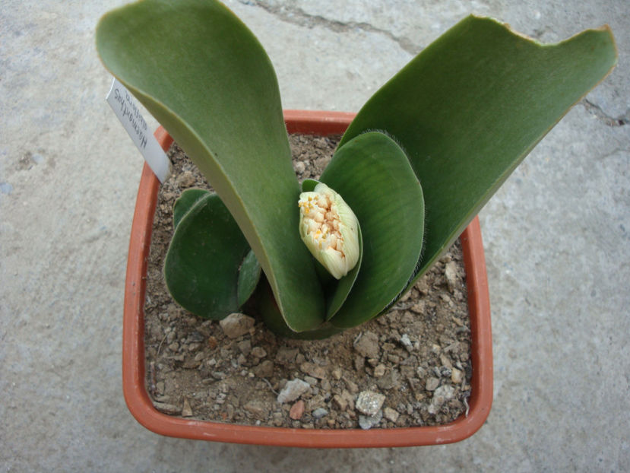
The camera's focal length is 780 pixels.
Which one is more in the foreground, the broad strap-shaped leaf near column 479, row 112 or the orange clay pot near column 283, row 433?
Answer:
The broad strap-shaped leaf
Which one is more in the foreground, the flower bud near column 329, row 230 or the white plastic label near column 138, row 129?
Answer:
The flower bud
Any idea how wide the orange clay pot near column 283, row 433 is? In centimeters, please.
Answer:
13.5 cm
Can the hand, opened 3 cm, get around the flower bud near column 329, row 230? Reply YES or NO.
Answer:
YES
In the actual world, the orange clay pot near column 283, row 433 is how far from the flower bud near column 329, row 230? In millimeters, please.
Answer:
95 mm
